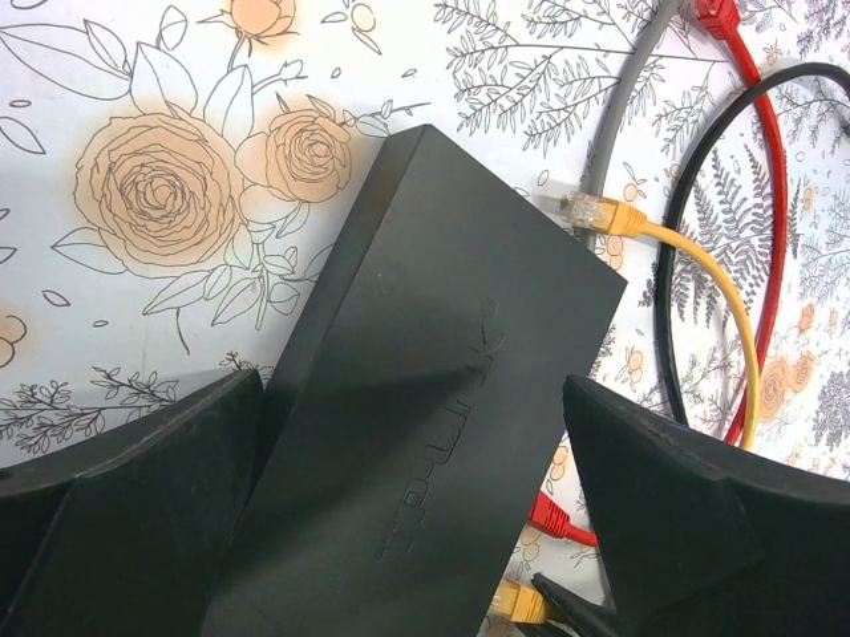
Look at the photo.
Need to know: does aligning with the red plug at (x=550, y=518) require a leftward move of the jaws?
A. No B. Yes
A.

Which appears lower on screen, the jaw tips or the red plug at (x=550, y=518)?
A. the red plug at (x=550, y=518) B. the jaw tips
A.

